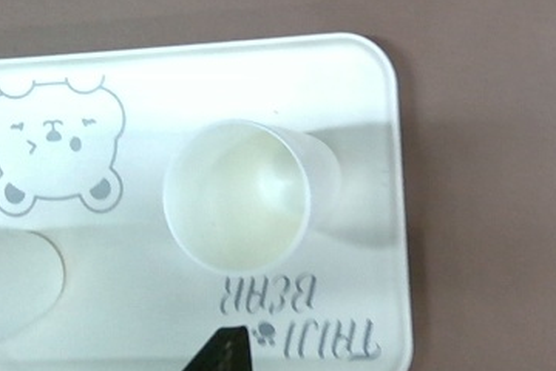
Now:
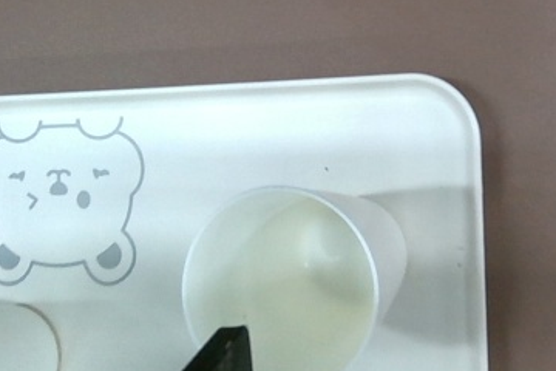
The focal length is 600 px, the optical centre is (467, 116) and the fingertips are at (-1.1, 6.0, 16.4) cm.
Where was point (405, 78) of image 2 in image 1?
[335, 36]
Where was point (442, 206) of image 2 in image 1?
[369, 139]
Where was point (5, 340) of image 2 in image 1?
[18, 261]
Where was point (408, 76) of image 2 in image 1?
[338, 35]
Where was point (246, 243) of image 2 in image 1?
[211, 170]
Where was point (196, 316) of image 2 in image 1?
[175, 234]
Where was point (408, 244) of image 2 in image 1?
[342, 169]
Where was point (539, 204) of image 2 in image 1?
[446, 136]
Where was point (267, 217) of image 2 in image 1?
[228, 147]
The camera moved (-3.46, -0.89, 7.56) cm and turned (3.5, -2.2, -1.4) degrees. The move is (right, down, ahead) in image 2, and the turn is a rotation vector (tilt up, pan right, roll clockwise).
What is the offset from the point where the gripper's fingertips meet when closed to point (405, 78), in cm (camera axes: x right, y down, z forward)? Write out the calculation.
Match in image 1: (335, 36)
Lens distortion: small
Without the rotation = (335, 36) rotated by (-3.5, 2.2, 1.4) degrees = (361, 71)
Shift in x = 361 - 405 = -44 px
Pixels from centre = 361 - 467 = -106 px
Depth = (focal length * move right - pixels from centre * move ahead) / shift = (600 * (-3.46) - (-106) * 7.56) / (-44) = (-2076 - (-801.36)) / (-44) = -1274.64 / (-44) = 29.0 cm
Right of the camera = (x - centre x) * depth / focal length = (405 - 467) * 29.0 / 600 = -3.0 cm
Down from the camera = (y - centre y) * depth / focal length = (78 - 116) * 29.0 / 600 = -1.8 cm
Offset = (right, down, depth) - fingertips = (-3.0, -1.8, 29.0) - (-1.1, 6.0, 16.4) = (-1.9, -7.8, 12.6) cm
Between the fingers? no
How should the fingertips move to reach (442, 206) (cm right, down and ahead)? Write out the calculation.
Match in image 1: (369, 139)
Lens distortion: small
Without the rotation = (369, 139) rotated by (-3.5, 2.2, 1.4) degrees = (391, 173)
Shift in x = 391 - 442 = -51 px
Pixels from centre = 391 - 467 = -76 px
Depth = (focal length * move right - pixels from centre * move ahead) / shift = (600 * (-3.46) - (-76) * 7.56) / (-51) = (-2076 - (-574.56)) / (-51) = -1501.44 / (-51) = 29.4 cm
Right of the camera = (x - centre x) * depth / focal length = (442 - 467) * 29.4 / 600 = -1.2 cm
Down from the camera = (y - centre y) * depth / focal length = (206 - 116) * 29.4 / 600 = 4.4 cm
Offset = (right, down, depth) - fingertips = (-1.2, 4.4, 29.4) - (-1.1, 6.0, 16.4) = (-0.1, -1.6, 13.0) cm
Between the fingers? no
